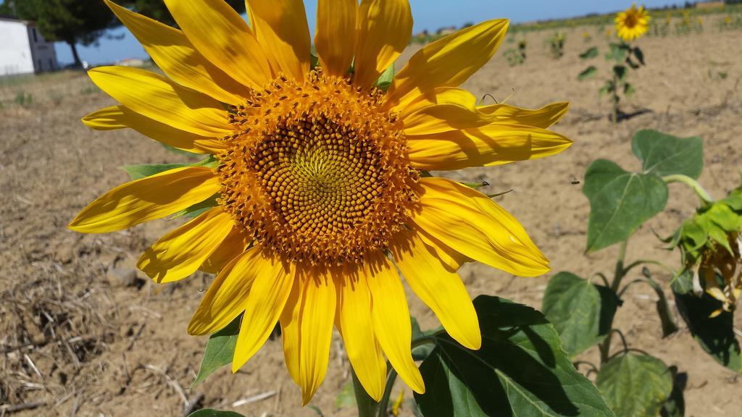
[request] between the green stem at 614,287 and the yellow petal at 483,147 which is further from camera
[reply] the green stem
[request] Quick one: is the florets on disc under 6 inches wide? (yes/no)
[reply] yes
[request] Quick check: width of the yellow petal at 483,147?
[reply] around 0.8 inches
[request] What distance separates the yellow petal at 483,147 from the green stem at 614,287?
[reply] around 13.0 inches
